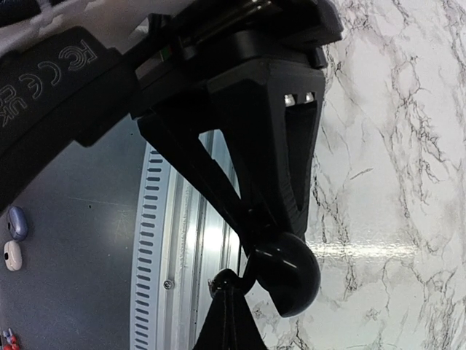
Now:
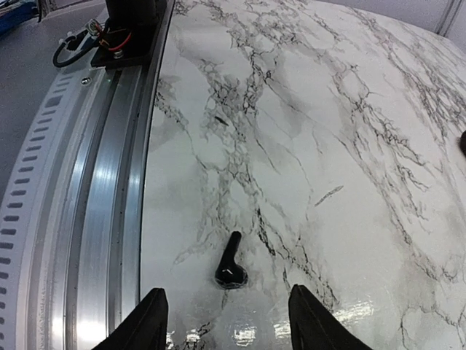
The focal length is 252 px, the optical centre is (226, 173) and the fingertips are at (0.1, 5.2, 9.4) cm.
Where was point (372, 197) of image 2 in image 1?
[391, 179]
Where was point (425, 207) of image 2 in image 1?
[430, 195]
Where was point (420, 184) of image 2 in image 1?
[433, 177]
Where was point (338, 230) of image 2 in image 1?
[360, 198]
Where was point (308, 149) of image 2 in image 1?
[355, 137]
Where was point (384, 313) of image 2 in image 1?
[375, 255]
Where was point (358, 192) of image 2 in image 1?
[382, 174]
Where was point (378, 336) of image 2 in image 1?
[368, 268]
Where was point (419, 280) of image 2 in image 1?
[405, 243]
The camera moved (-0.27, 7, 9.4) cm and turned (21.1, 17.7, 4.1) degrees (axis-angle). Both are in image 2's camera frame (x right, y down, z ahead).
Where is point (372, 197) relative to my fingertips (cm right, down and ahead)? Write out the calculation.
Match in image 1: (391, 179)
Lens distortion: too large to triangulate
Depth: about 15.9 cm
Right of the camera: about 10.4 cm
Down from the camera: about 1.7 cm
From the fingertips = (right, down, depth) - fingertips = (10.4, 1.7, 15.9) - (0.1, 5.2, 9.4) = (10.3, -3.5, 6.5) cm
If I closed now, would that point be between the fingertips? no
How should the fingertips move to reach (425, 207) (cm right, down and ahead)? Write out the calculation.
Match in image 1: (430, 195)
Lens distortion: too large to triangulate
Depth: about 15.5 cm
Right of the camera: about 15.8 cm
Down from the camera: about 2.7 cm
From the fingertips = (right, down, depth) - fingertips = (15.8, 2.7, 15.5) - (0.1, 5.2, 9.4) = (15.7, -2.5, 6.1) cm
If I closed now, would that point be between the fingertips? no
